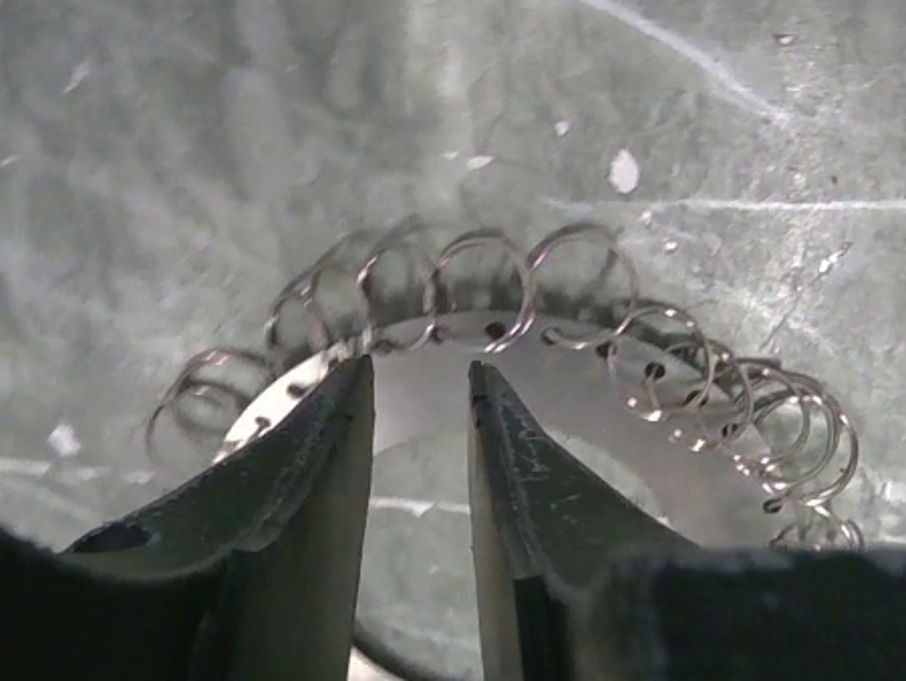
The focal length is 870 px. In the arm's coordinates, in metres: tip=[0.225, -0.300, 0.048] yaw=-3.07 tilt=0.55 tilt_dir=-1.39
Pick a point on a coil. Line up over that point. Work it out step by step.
Coil: at (756, 412)
Where the gripper would land: (438, 298)
Gap right in the picture ≈ 0.069 m
Gap up in the picture ≈ -0.025 m
Picture right, in the arm's axes = (cos(yaw), sin(yaw)) = (cos(-3.07), sin(-3.07)) = (-0.997, -0.072)
Picture up, in the arm's axes = (-sin(yaw), cos(yaw)) = (0.072, -0.997)
Move = gap right × picture right + gap up × picture up = 0.069 × (-0.997, -0.072) + (-0.025) × (0.072, -0.997) = (-0.071, 0.020) m
Target = tip + move = (0.225, -0.300) + (-0.071, 0.020) = (0.154, -0.280) m
Distance to move = √((-0.071)² + 0.020²) = 0.074 m
Lined up already (within 0.02 m)? 0.074 ≥ 0.02, so no
